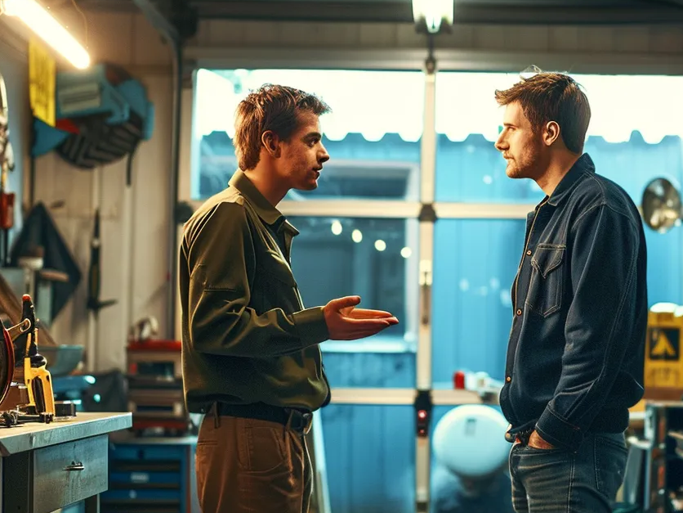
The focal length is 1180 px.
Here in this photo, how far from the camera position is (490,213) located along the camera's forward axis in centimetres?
661

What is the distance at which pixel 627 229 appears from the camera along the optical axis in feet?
8.60

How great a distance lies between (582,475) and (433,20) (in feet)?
12.1

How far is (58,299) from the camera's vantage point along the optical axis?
21.8 feet

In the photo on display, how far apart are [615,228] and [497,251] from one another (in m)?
4.16

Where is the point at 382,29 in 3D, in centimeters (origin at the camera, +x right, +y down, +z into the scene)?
(24, -130, 679)

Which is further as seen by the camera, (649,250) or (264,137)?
(649,250)

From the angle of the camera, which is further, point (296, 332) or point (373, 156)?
point (373, 156)

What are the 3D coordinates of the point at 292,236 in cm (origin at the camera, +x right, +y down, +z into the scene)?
(-12, -5, 303)

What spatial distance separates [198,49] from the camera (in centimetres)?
676

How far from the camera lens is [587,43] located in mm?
6684

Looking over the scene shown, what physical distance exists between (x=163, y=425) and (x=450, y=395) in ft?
5.25

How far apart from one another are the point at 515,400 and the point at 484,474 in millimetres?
3789

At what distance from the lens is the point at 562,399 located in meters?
2.47

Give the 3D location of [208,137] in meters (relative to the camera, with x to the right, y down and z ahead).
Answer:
(-0.75, -0.68, 6.92)

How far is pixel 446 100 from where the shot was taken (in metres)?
6.77

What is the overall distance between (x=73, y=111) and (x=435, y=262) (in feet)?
6.94

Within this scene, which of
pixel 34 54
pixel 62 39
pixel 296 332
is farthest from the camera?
pixel 34 54

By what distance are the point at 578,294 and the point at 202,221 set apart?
2.83 feet

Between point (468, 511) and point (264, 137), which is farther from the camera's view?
point (468, 511)

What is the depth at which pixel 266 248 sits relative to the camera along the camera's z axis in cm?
277

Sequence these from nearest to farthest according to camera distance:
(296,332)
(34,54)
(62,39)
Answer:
(296,332) → (62,39) → (34,54)

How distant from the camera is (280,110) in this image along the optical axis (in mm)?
2861
